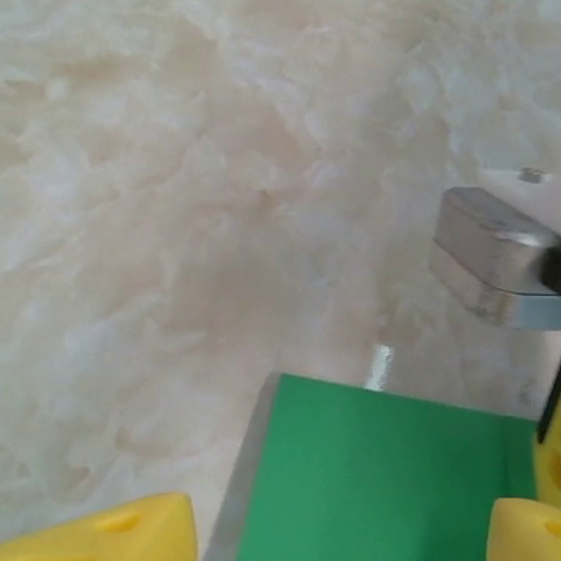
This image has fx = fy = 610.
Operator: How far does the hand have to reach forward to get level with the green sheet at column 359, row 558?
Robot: Roughly 3.3 inches ahead of the tips.
